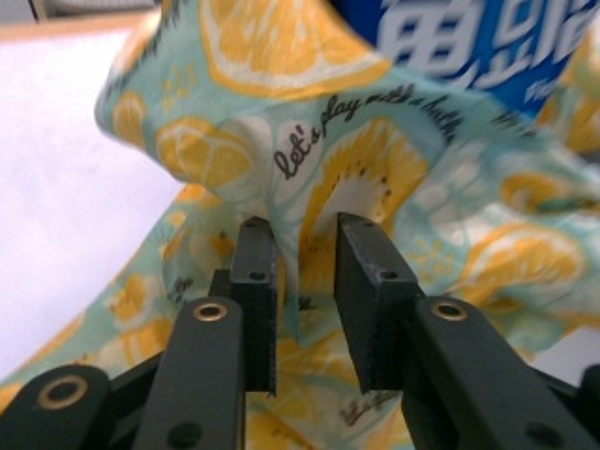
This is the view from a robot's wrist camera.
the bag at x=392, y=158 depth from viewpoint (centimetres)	10.0
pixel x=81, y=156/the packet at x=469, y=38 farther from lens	pixel x=81, y=156
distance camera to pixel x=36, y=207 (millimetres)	234
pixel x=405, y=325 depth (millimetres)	77
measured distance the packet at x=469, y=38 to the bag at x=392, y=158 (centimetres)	5.1
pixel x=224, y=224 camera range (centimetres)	11.6
